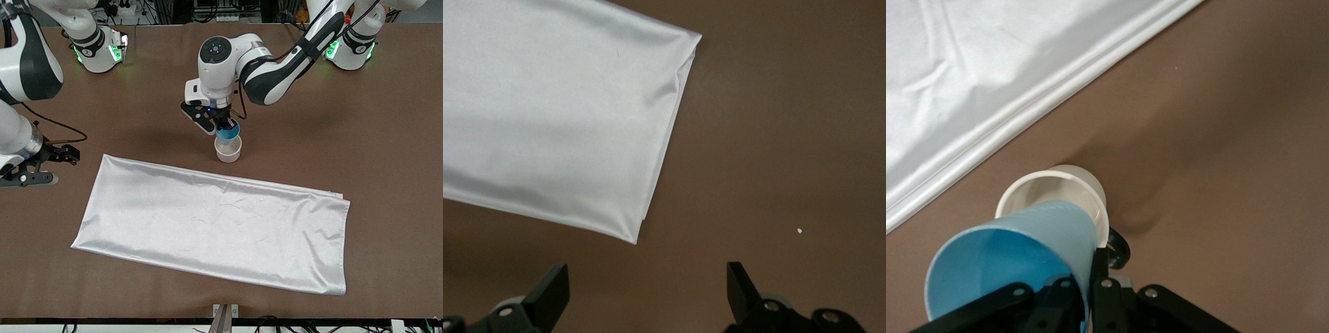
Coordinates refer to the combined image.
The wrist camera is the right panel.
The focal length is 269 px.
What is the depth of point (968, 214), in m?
0.306
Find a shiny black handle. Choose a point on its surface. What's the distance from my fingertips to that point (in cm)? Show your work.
Where the fingertips would meet: pixel (1092, 271), depth: about 16.4 cm
Shiny black handle: pixel (1119, 250), depth: about 26.4 cm
Forward = object depth - fingertip depth = 26.4 - 16.4 = 10.0 cm
Right of the fingertips: about 2.0 cm
Down from the fingertips: about 1.8 cm
Total distance = sqrt(forward^2 + right^2 + down^2) = sqrt(10.0^2 + 2.0^2 + 1.8^2) = 10.4 cm
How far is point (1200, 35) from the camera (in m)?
0.277
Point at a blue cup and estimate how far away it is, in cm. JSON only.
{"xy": [1018, 256], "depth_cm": 17.9}
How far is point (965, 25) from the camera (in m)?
0.279
